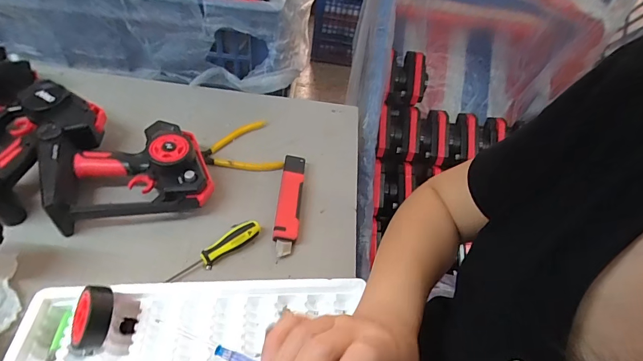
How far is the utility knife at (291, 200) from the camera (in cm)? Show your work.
Edge pixels: (296, 156), (281, 257)
Actual size parallel to the image plane ≈ 14.5 cm
Apparent size = √((296 - 281)² + (257 - 156)²) = 102 px
Focal length ≈ 380 px
Depth = focal length · actual size / apparent size = 380 · 14.5 / 102 = 54.0 cm
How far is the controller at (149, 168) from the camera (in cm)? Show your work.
Edge pixels: (40, 188), (207, 168)
Actual size parallel to the image plane ≈ 22.6 cm
Apparent size = √((207 - 40)² + (188 - 168)²) = 168 px
Depth = focal length · actual size / apparent size = 380 · 22.6 / 168 = 51.1 cm
